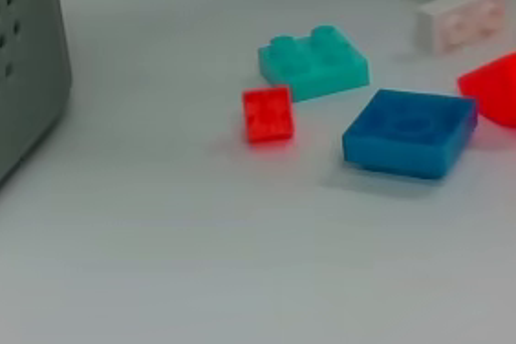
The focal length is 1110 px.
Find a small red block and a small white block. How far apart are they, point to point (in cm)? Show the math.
Small red block: at (268, 105), depth ≈ 36.5 cm
Small white block: at (465, 17), depth ≈ 40.1 cm
Gap across the image ≈ 8.2 cm
Depth gap = 40.1 - 36.5 = 3.6 cm
Total distance = √(gap across the image² + depth gap²) = √(8.2² + 3.6²) = 9.0 cm
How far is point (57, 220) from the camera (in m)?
0.35
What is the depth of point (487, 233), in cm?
30.6
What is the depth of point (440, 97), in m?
0.35
